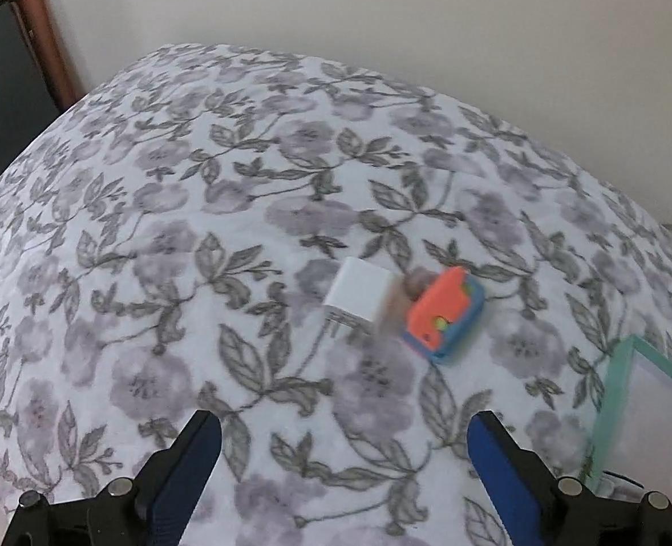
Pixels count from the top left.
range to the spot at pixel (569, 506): 5.5 cm.
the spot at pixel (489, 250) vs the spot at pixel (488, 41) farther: The spot at pixel (488, 41).
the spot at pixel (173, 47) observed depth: 56.7 cm.
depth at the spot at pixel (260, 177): 33.6 cm.
